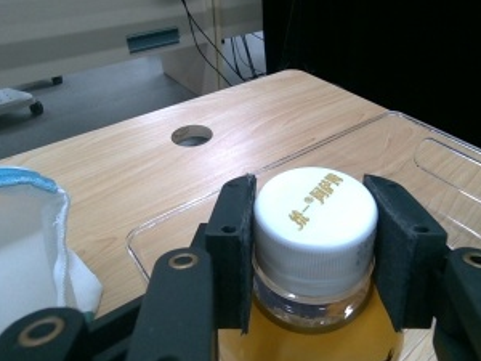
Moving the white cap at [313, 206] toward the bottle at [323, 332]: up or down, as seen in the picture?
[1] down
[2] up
1
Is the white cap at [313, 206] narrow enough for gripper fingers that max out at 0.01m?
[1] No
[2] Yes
1
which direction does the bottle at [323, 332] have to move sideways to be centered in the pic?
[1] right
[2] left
2
